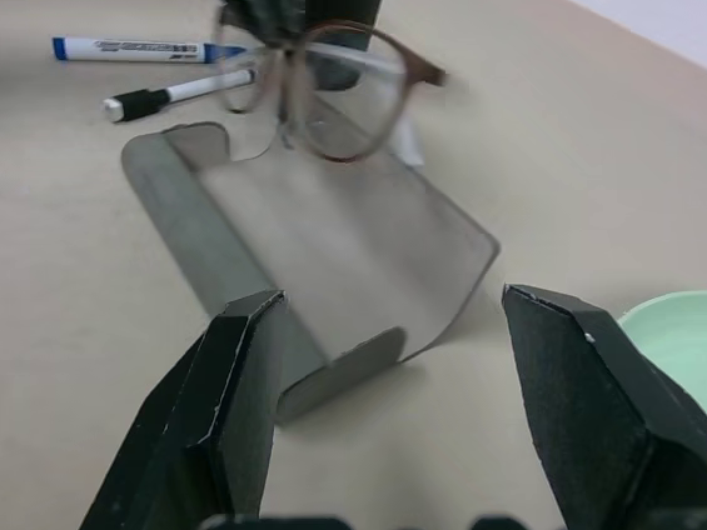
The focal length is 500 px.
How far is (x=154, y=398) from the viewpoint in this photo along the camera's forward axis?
0.219ft

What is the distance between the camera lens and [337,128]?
25.1cm

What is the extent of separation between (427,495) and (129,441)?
0.405 feet

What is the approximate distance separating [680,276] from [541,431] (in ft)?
0.79

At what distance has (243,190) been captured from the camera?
0.25 m

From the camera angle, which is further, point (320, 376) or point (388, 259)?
point (388, 259)

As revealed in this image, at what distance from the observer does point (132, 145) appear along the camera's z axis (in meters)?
0.21

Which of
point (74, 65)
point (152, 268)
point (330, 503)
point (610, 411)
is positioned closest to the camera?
point (610, 411)

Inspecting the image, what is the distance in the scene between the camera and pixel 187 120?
0.937 ft

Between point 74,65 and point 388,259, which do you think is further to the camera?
point 74,65

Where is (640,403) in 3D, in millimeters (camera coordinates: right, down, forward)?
(37, 18, 64)

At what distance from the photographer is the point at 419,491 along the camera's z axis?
16.0 cm

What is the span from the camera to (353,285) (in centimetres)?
21.7

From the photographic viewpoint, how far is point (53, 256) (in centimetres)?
19.5

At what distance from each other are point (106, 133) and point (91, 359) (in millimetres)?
149

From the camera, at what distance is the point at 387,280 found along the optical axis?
22.3 centimetres

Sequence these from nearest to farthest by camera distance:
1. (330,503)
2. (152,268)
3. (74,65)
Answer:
(330,503) < (152,268) < (74,65)

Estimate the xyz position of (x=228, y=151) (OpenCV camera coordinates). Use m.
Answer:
(-0.065, -0.058, 0.248)

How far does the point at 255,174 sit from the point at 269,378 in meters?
0.19

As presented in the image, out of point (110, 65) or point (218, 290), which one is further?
point (110, 65)

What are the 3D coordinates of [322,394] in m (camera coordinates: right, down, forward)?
(-0.011, 0.044, 0.166)

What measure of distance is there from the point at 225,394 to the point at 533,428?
0.185 feet

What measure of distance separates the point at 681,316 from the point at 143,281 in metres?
0.23
